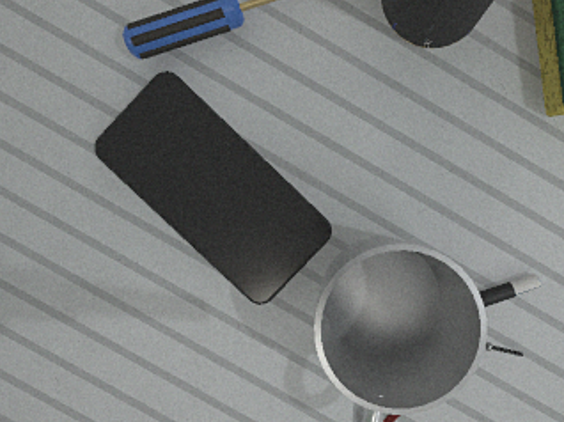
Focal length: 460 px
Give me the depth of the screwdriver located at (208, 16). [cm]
29 centimeters.
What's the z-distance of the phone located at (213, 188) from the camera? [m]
0.30 meters.
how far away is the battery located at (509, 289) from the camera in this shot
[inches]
11 inches.
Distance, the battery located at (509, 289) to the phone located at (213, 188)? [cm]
20 centimeters.
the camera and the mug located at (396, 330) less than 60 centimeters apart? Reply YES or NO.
YES.
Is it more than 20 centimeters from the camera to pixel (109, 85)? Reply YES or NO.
YES.
